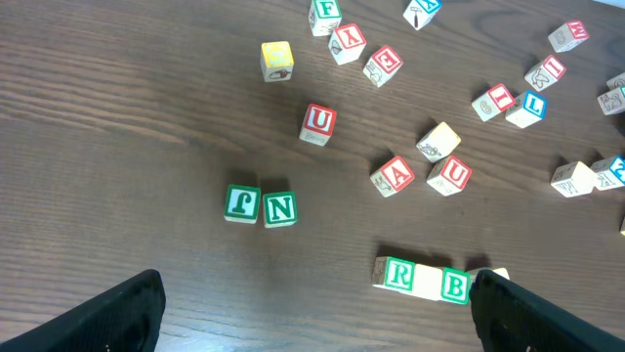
Q1. Determine the left-right offset of the red-lettered cube seen at (394,176) from the fingertips. Roughly is fine. Tell me briefly.
A1. Best guess: 83 millimeters right.

Q2. What is the remaining forward travel for the fingers to reach the skewed yellow cube seen at (276,57)? Roughly is fine. Tell me briefly.
A2. Roughly 289 millimeters.

Q3. Looking at the wrist camera feed, what's the up/down separation between the skewed yellow cube seen at (276,57) and the gripper's pointing line? Roughly is fine. Answer in a sentence.
A3. It's 37 millimeters up.

Q4. Tell me which way, left or right, the TCP should go for the skewed yellow cube seen at (276,57). Tell me briefly.
A4. Confirmed: left.

